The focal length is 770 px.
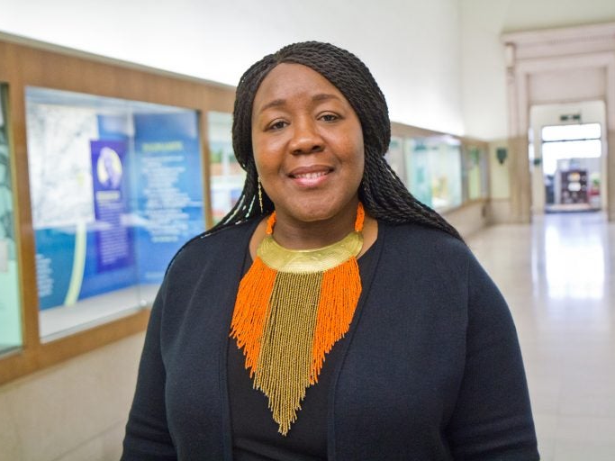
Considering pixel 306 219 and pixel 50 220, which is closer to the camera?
pixel 306 219

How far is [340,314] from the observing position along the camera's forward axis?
1.74 metres

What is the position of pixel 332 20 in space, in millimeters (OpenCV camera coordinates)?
(358, -2987, 10949)

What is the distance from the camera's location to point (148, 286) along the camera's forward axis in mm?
5383

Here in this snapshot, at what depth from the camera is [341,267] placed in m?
1.82

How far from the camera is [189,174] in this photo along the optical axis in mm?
5766

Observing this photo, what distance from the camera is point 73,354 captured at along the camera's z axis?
429 centimetres

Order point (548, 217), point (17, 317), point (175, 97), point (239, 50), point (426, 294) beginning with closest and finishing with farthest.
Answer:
point (426, 294), point (17, 317), point (175, 97), point (239, 50), point (548, 217)

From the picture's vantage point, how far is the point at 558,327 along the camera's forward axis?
8019mm

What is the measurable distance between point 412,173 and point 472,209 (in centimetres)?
897

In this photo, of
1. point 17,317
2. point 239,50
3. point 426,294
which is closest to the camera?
point 426,294

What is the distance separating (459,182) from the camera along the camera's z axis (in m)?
19.1

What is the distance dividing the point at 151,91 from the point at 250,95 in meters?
3.39

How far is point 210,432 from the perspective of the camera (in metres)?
1.72

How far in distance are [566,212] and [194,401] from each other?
30832 millimetres

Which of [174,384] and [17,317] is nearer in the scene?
[174,384]

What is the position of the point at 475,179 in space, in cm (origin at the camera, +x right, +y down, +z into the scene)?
(501, -151, 2284)

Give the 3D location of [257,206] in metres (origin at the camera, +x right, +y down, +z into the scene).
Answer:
(-0.13, -0.06, 2.09)

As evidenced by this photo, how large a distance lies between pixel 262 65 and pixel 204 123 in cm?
395

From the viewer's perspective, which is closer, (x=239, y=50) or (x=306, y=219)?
(x=306, y=219)

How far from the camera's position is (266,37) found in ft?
27.1

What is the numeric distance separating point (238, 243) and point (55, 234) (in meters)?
2.73

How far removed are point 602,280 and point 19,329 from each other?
9277 millimetres
